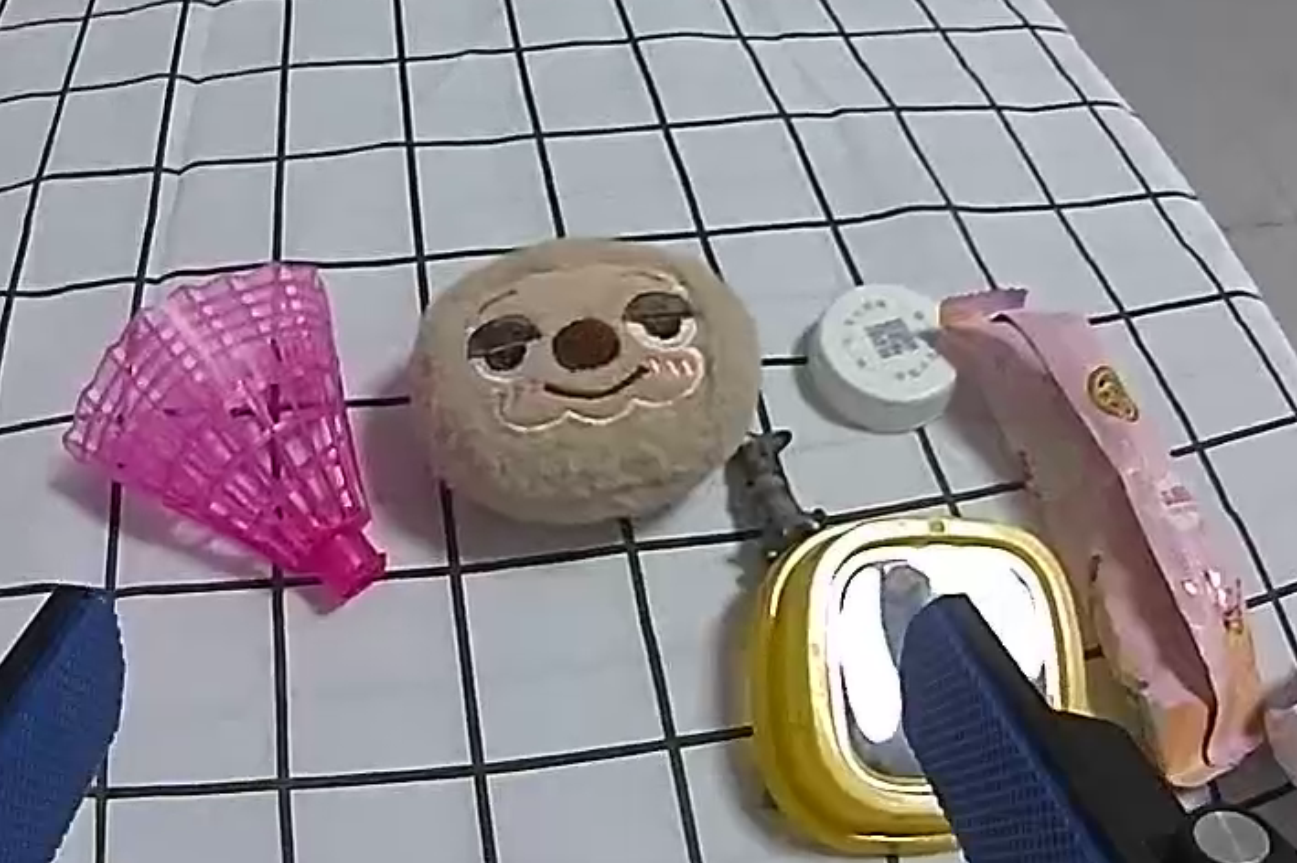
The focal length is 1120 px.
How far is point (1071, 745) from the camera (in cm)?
8.3
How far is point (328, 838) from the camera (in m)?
0.197
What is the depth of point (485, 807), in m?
0.202
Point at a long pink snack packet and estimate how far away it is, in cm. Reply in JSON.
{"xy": [1127, 527], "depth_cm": 21.7}
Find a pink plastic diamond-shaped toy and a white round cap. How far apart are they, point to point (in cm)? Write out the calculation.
Pink plastic diamond-shaped toy: at (213, 403), depth ≈ 22.5 cm
White round cap: at (873, 353), depth ≈ 26.5 cm
Gap across the image ≈ 15.0 cm
Depth gap = 26.5 − 22.5 = 4.0 cm
Straight-line distance = √(gap across the image² + depth gap²) = √(15.0² + 4.0²) = 15.5 cm
